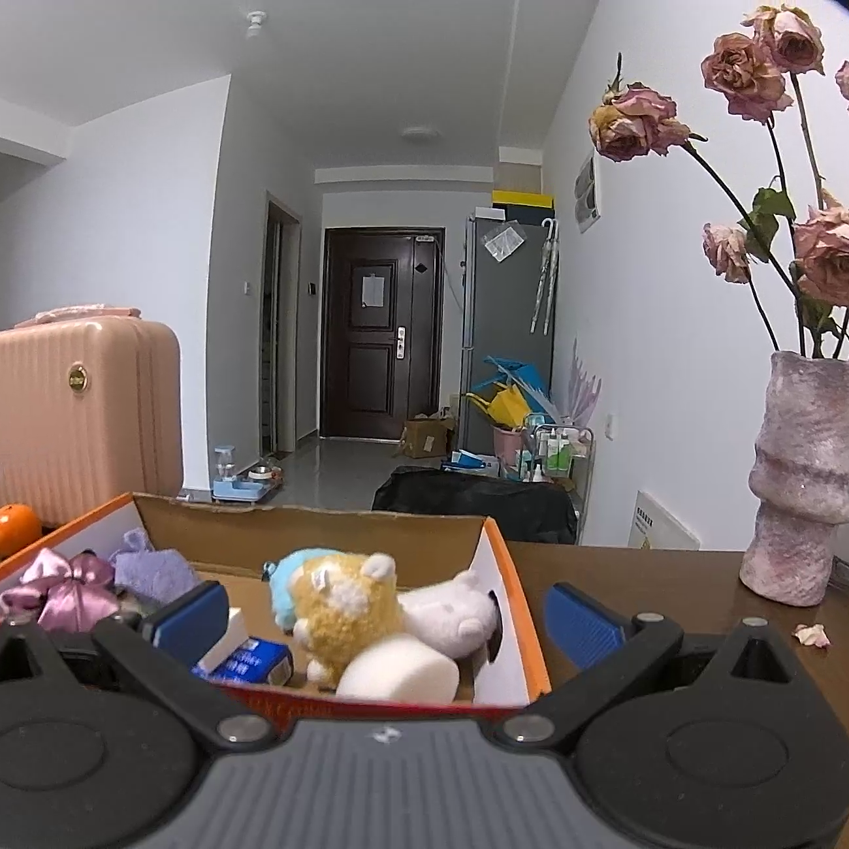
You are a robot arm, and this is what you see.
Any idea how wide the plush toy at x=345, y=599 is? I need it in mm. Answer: 54 millimetres.
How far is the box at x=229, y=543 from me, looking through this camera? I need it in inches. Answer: 16.0 inches.
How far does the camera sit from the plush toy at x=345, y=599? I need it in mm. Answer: 220 millimetres.
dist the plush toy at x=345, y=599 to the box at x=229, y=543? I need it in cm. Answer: 22.2 centimetres.
